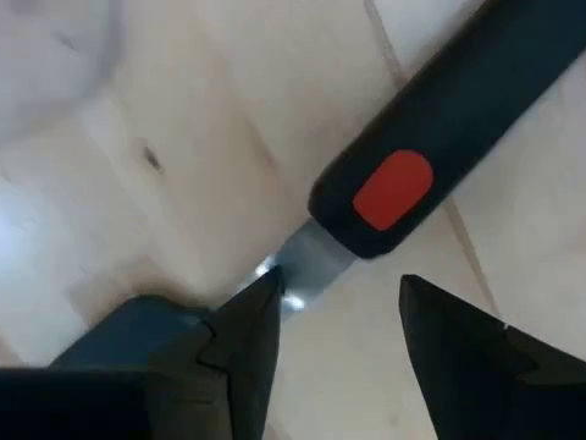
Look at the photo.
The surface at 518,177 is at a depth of 0.11 meters.
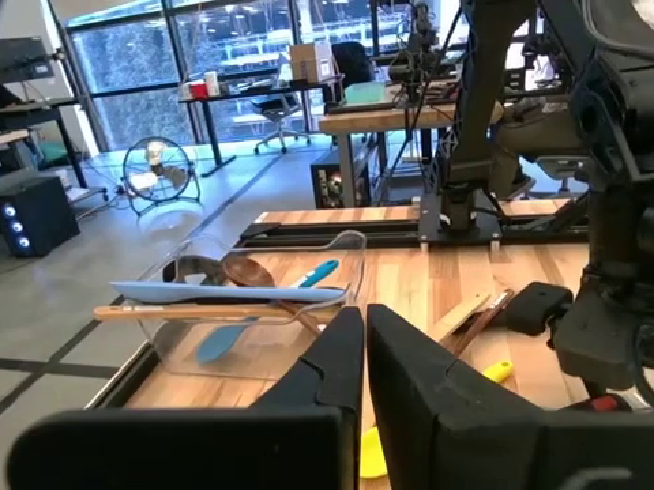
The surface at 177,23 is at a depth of 4.51 meters.
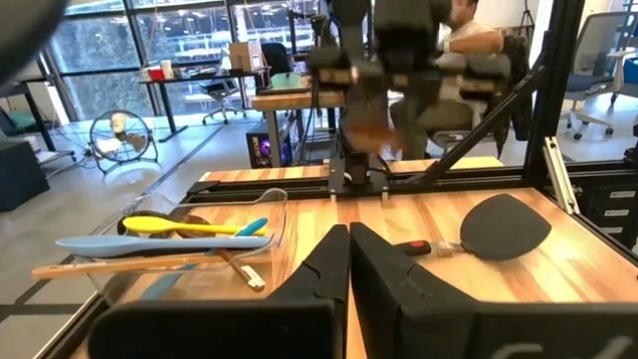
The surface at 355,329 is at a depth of 0.38 meters.
